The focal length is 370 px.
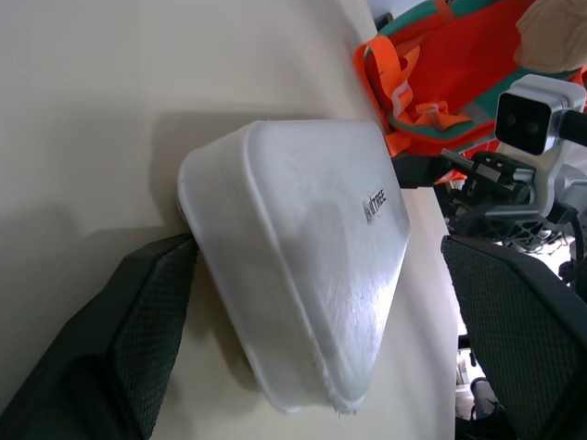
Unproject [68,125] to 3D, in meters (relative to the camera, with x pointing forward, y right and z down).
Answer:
(0.083, -0.051, -0.022)

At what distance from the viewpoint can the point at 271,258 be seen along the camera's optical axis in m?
0.080

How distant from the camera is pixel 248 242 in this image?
0.082m

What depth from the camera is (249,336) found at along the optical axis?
9.0 cm

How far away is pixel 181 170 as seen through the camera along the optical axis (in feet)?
0.298

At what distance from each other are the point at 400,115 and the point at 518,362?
0.375 meters

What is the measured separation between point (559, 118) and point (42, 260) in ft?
0.921

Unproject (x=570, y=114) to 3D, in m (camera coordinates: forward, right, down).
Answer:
(0.229, 0.175, -0.067)

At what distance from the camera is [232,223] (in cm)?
8.3

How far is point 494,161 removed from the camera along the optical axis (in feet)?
0.814

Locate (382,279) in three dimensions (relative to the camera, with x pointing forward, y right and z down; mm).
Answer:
(138, 33, 22)

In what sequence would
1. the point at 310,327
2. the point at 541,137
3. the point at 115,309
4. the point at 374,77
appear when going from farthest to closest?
1. the point at 374,77
2. the point at 541,137
3. the point at 310,327
4. the point at 115,309

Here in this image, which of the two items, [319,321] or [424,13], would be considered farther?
[424,13]

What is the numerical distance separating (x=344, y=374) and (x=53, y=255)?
7.0 cm

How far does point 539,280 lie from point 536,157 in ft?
0.743

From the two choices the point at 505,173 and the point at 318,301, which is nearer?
the point at 318,301

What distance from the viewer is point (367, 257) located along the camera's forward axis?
12.6cm

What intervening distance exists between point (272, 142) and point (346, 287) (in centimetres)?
4.5

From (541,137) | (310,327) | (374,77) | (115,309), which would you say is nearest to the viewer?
(115,309)

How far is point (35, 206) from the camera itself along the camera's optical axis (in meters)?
0.073

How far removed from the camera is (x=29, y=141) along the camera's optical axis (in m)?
0.075

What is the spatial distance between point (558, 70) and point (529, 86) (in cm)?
22.7

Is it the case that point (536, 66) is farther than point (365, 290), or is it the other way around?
point (536, 66)
